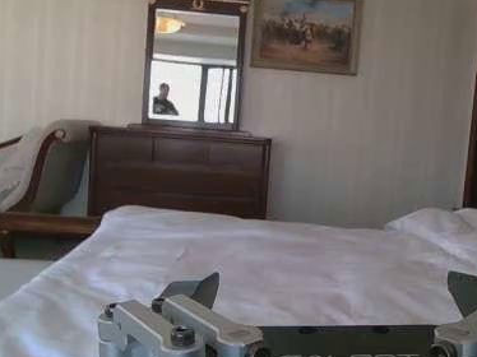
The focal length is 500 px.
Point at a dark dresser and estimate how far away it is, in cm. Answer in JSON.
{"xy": [190, 170], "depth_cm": 328.9}
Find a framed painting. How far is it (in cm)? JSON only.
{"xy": [306, 29], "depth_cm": 375.6}
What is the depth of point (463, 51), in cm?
389.5
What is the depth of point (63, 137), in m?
2.958
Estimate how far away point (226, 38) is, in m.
3.670
